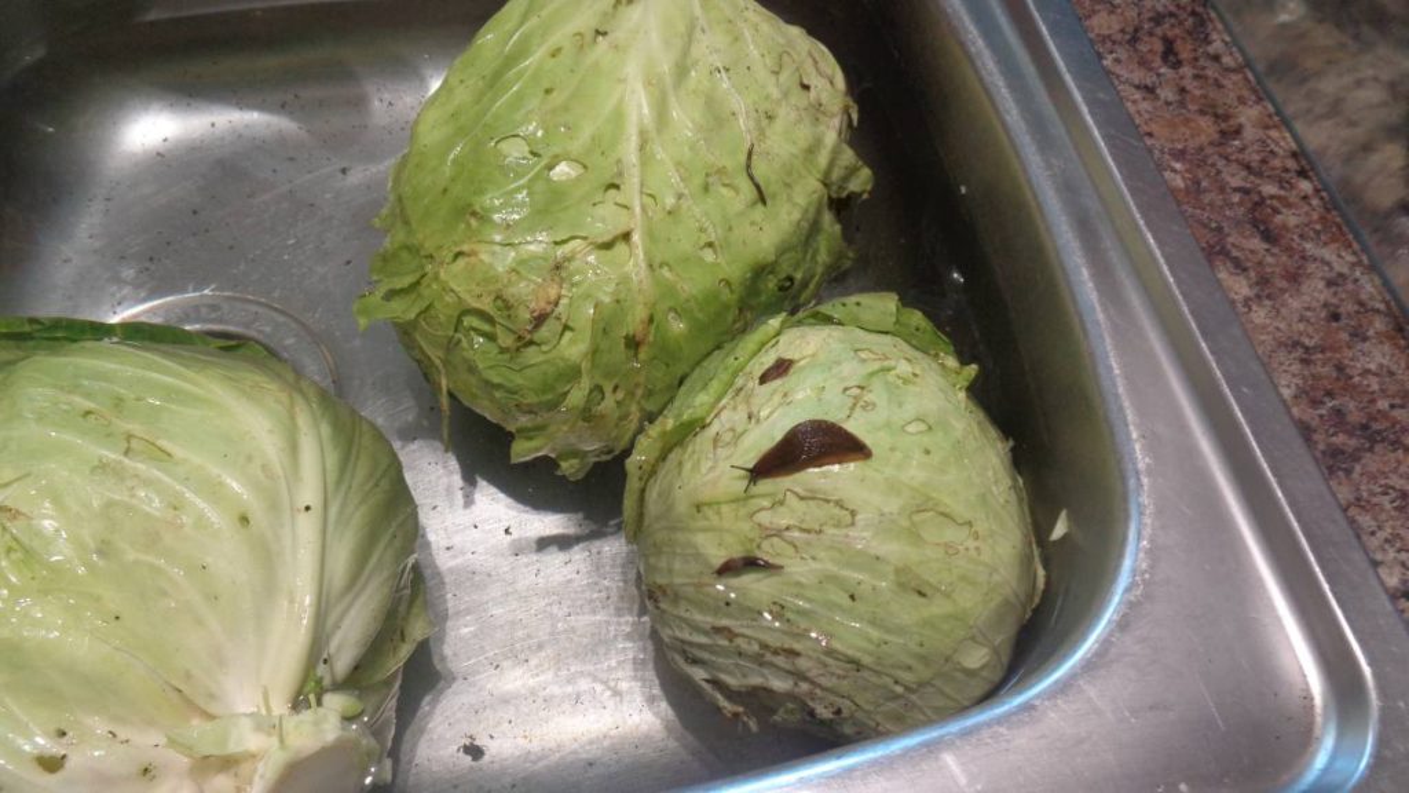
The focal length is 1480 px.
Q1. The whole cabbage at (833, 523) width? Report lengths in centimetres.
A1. approximately 15.0 cm

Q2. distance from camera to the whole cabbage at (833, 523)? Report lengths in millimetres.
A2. approximately 508 mm

